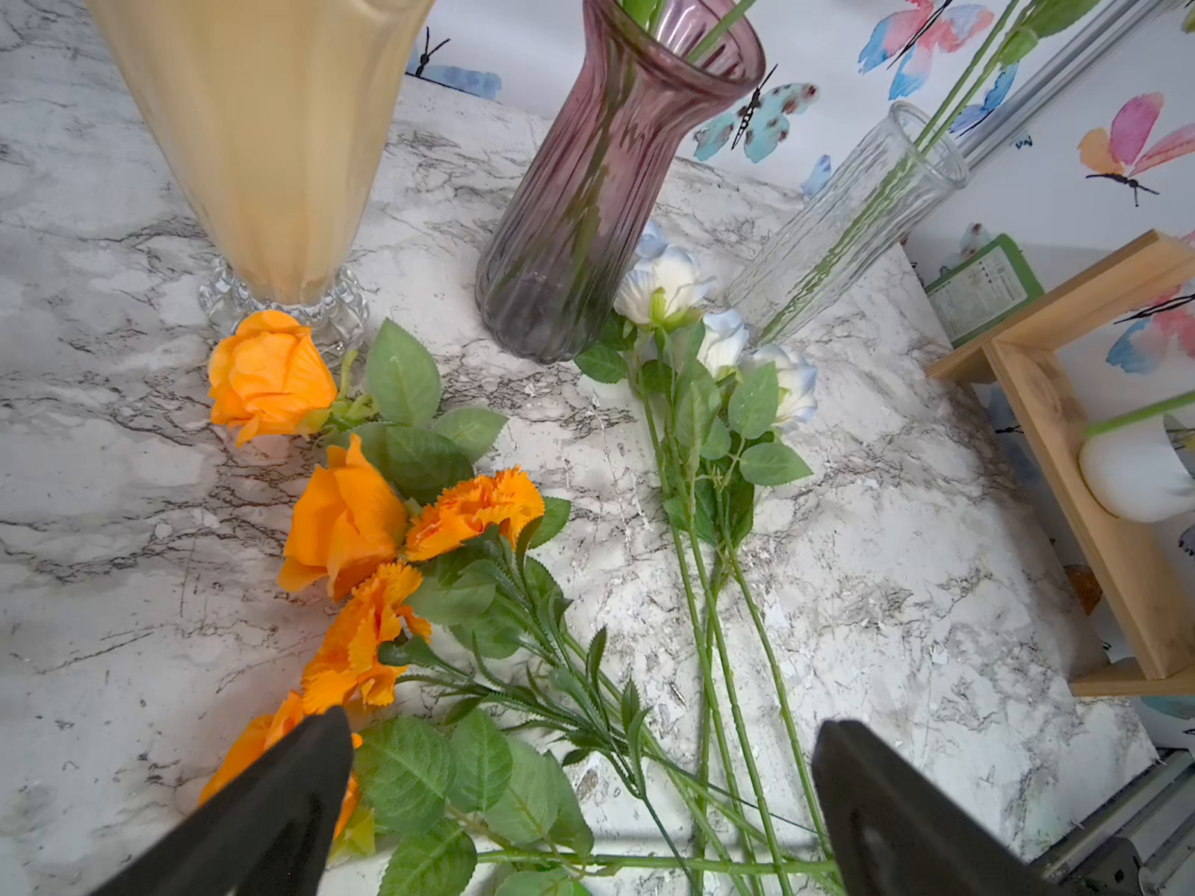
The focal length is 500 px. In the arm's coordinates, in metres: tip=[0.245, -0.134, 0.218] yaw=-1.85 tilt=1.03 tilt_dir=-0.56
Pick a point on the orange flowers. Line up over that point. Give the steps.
Orange flowers: at (346, 528)
Spot straight below the gripper: (432, 745)
Error right in the picture ~ -0.052 m
Error up in the picture ~ 0.088 m
Picture right, in the arm's axes = (cos(yaw), sin(yaw)) = (cos(-1.85), sin(-1.85)) = (-0.276, -0.961)
Picture up, in the arm's axes = (-sin(yaw), cos(yaw)) = (0.961, -0.276)
Move = error right * picture right + error up * picture up = -0.052 * (-0.276, -0.961) + 0.088 * (0.961, -0.276) = (0.099, 0.026) m
Target = tip + move = (0.245, -0.134) + (0.099, 0.026) = (0.344, -0.108) m
Distance to move = sqrt(0.099**2 + 0.026**2) = 0.102 m
Lined up before the move (within 0.02 m)? 0.102 >= 0.02, so no
